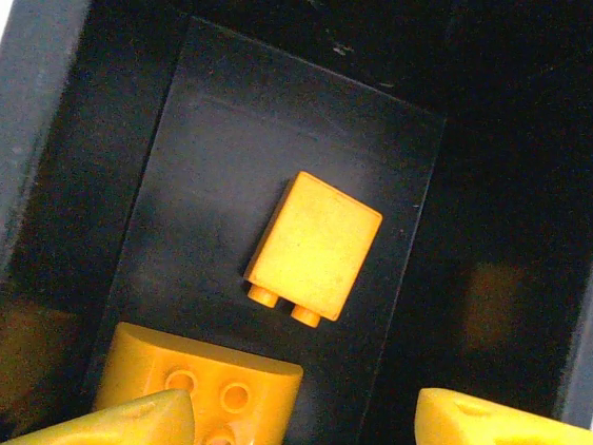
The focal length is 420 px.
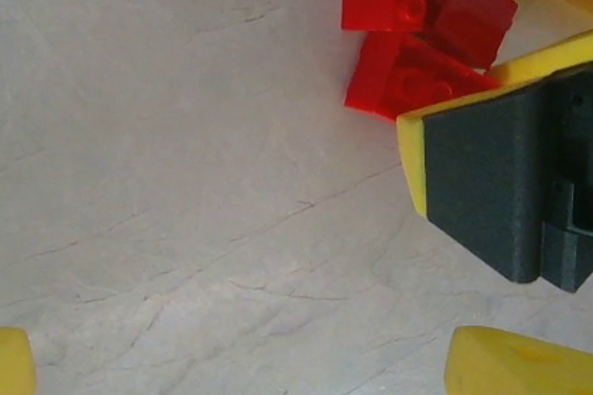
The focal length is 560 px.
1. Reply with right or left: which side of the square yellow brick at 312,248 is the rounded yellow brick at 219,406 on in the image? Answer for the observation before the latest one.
Left.
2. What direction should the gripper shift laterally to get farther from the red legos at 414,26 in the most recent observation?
Left.
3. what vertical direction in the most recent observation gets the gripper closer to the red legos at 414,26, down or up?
Up.
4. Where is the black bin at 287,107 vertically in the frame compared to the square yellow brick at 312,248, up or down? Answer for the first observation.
Up.
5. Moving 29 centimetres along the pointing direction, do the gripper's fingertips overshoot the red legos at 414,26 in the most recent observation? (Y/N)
Y.
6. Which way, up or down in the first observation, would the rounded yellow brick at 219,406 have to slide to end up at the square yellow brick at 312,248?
Up.
